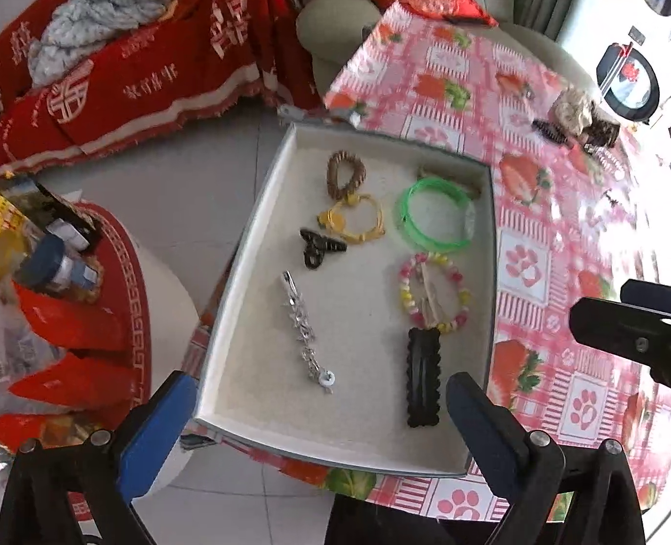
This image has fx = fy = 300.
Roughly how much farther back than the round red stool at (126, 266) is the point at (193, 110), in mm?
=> 408
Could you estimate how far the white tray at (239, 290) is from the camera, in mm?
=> 238
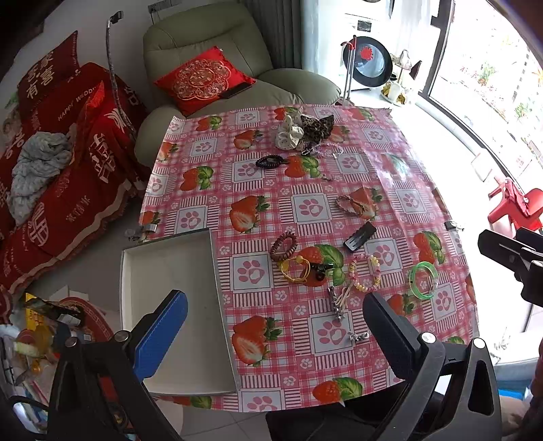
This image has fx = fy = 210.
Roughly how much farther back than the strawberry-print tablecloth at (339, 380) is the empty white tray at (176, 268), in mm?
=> 100
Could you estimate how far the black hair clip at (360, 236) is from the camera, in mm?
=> 383
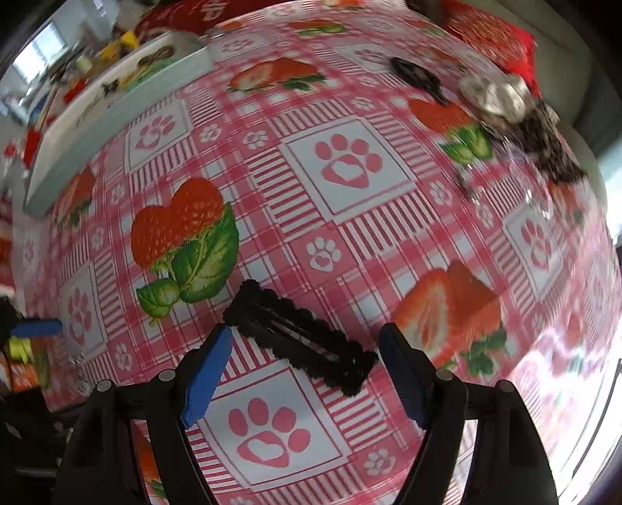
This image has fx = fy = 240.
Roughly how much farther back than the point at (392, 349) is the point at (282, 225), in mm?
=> 42
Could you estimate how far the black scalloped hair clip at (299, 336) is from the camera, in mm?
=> 117
